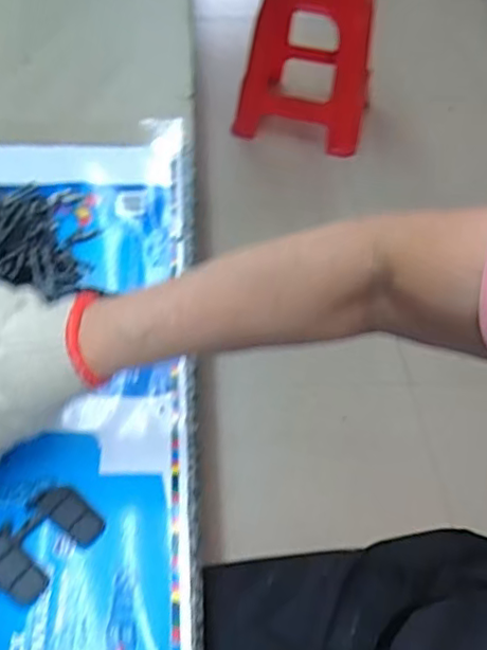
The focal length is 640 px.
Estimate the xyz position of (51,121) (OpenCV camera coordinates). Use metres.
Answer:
(-0.324, -0.344, 1.040)

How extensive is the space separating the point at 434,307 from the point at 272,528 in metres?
1.008

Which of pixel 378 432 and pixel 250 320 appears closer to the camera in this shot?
pixel 250 320

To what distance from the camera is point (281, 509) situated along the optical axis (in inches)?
49.20

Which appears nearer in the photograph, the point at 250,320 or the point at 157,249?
the point at 250,320

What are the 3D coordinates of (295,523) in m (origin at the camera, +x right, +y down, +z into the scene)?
(0.099, 0.377, 1.254)

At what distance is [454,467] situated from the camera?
3.923 feet

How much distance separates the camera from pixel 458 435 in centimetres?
117.3

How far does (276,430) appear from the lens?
3.956 ft

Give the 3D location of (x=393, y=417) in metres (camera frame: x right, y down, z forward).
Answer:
(0.270, 0.166, 1.184)

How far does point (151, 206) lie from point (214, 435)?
67.0cm

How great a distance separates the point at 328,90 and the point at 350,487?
55.40 inches

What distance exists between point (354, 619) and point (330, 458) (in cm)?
74.7

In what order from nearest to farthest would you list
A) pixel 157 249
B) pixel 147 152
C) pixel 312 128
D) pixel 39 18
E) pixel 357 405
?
pixel 157 249
pixel 147 152
pixel 39 18
pixel 357 405
pixel 312 128

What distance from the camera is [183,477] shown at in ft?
1.408

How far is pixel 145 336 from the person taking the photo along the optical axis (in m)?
0.366

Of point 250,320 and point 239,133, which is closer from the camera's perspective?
point 250,320

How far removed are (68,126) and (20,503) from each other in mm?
797

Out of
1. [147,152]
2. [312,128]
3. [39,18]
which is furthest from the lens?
[312,128]

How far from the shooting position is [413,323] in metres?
0.356

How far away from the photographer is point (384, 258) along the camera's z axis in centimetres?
35.2

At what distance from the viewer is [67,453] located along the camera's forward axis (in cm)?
42.6

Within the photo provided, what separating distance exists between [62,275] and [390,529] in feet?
3.156
